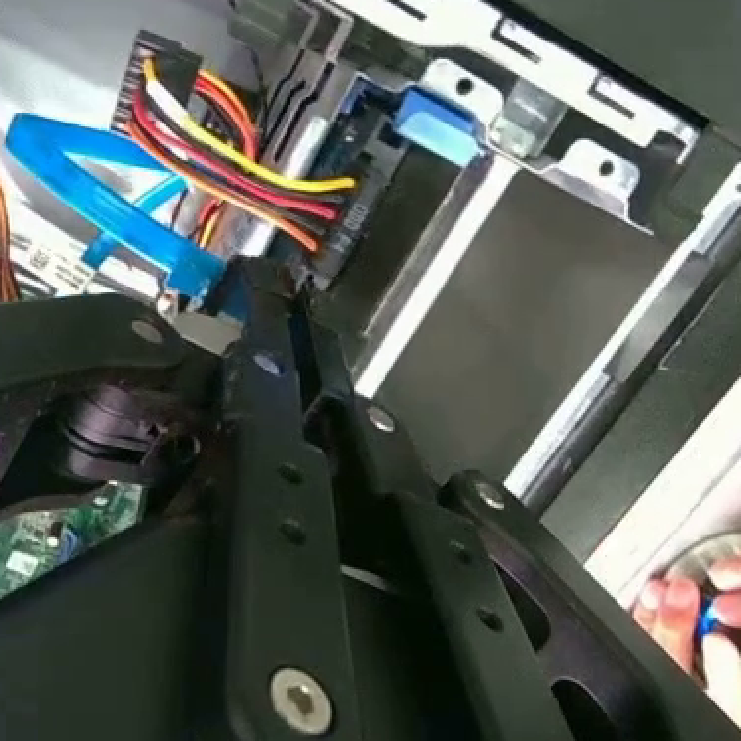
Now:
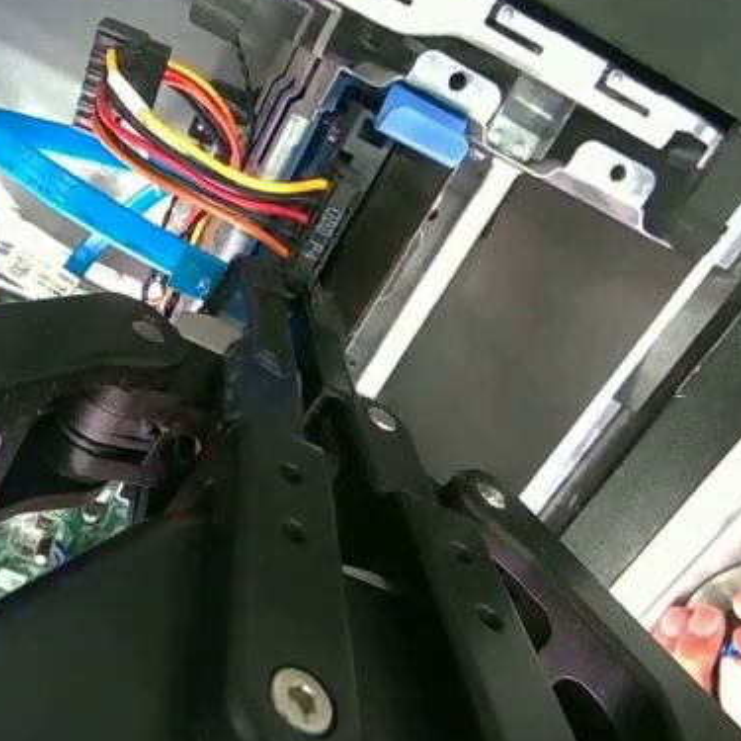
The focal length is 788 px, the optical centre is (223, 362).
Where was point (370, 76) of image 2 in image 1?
[384, 81]
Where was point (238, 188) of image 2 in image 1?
[271, 187]
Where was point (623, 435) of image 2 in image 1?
[611, 405]
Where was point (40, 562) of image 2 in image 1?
[52, 544]
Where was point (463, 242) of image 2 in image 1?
[466, 233]
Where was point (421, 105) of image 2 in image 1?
[435, 109]
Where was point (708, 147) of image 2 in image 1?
[686, 145]
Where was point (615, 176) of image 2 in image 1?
[604, 171]
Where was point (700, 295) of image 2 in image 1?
[679, 277]
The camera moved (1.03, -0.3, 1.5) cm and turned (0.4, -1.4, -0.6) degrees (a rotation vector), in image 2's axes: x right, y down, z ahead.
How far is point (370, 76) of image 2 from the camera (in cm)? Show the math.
Match in image 1: (384, 81)
Lens distortion: small
Corrected for the turn = (384, 81) rotated by (-0.4, 1.4, 0.6) degrees = (407, 88)
Parallax in x = 407 − 370 = 37 px
Pixels from centre = 407 − 223 = 184 px
Depth = (focal length × move right − pixels from centre × move ahead) / parallax = (788 × 1.03 − 184 × 1.5) / 37 = (811.64 − 276) / 37 = 535.64 / 37 = 14.5 cm
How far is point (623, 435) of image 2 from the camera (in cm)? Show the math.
Match in image 1: (611, 405)
Lens distortion: small
Corrected for the turn = (611, 405) rotated by (-0.4, 1.4, 0.6) degrees = (635, 415)
Parallax in y = 415 − 435 = -20 px
Pixels from centre = 415 − 362 = 53 px
Depth = (focal length × move down − pixels from centre × move ahead) / parallax = (788 × (-0.3) − 53 × 1.5) / (-20) = (-236.4 − 79.5) / (-20) = -315.9 / (-20) = 15.8 cm
